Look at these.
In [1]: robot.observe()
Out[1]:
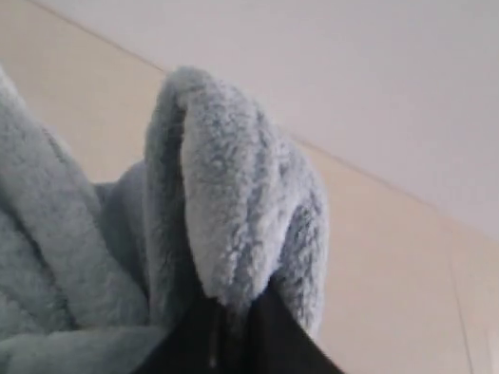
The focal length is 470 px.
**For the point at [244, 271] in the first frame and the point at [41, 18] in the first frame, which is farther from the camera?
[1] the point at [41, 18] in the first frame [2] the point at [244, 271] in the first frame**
[1]

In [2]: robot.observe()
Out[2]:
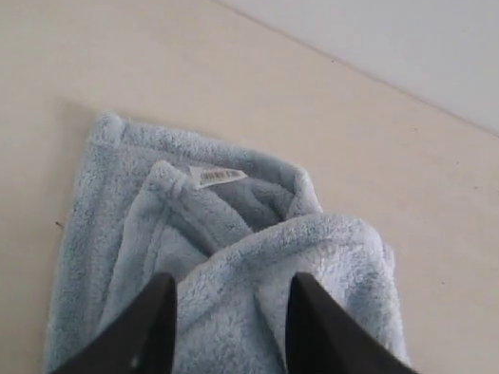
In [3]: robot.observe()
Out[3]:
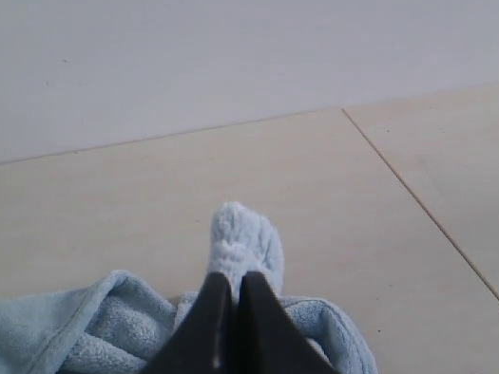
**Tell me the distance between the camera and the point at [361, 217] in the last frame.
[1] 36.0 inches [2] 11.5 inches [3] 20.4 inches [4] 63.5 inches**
[3]

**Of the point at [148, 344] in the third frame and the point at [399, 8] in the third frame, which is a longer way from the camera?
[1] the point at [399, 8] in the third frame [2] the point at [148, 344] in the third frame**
[1]

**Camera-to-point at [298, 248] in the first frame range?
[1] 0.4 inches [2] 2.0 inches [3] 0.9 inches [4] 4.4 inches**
[4]

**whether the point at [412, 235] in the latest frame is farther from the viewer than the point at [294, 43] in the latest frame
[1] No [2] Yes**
[1]

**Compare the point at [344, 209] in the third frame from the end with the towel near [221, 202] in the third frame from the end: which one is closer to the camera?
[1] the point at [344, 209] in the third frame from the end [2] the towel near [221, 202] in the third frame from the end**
[2]

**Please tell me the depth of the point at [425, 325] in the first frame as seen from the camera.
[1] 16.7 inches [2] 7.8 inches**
[1]

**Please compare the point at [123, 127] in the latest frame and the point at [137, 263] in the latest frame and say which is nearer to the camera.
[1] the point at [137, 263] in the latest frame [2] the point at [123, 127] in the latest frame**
[1]

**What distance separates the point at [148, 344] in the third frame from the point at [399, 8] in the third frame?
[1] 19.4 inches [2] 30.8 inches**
[1]

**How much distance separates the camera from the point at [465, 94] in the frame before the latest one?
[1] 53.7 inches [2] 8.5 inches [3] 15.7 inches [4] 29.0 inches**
[3]

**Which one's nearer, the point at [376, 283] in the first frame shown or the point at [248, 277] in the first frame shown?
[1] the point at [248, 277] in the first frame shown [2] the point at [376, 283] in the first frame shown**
[1]

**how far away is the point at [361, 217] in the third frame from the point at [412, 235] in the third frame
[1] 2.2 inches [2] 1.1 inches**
[1]

